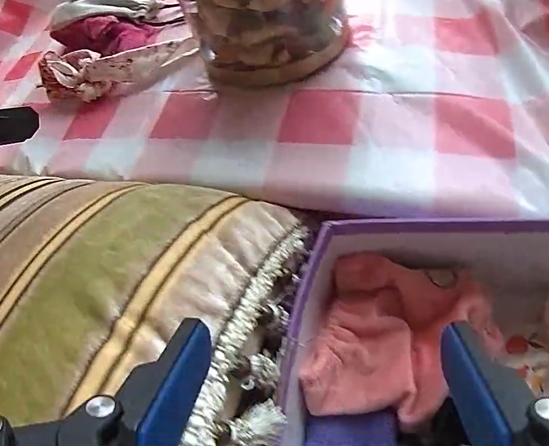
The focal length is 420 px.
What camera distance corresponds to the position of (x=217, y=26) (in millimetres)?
291

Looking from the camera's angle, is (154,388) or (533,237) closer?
(154,388)

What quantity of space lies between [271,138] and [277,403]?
0.184 m

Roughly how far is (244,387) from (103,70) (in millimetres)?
317

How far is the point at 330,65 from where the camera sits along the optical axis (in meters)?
0.326

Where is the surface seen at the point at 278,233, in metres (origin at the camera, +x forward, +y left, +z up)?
(0.256, -0.002, -0.007)

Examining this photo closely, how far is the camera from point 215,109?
329 mm

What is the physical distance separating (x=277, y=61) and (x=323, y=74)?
1.59 inches

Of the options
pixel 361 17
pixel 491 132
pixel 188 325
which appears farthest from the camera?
pixel 361 17

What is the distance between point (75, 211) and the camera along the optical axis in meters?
0.230

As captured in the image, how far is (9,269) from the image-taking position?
18.8 cm

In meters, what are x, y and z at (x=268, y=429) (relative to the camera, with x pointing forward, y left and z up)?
(0.184, 0.005, -0.099)

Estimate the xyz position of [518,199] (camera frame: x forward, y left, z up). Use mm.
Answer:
(233, -155, 14)

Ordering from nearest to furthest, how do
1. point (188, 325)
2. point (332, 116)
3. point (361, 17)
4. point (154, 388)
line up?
point (154, 388), point (188, 325), point (332, 116), point (361, 17)

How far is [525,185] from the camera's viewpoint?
0.772 feet

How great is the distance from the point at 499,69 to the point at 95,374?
13.32 inches

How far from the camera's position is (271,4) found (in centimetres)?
26.8

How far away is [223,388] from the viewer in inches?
6.97

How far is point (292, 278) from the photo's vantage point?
0.241 meters

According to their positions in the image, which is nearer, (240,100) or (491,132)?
(491,132)

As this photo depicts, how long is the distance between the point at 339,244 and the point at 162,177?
14.3 cm

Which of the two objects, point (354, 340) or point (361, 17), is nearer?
point (354, 340)

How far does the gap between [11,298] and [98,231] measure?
62 millimetres
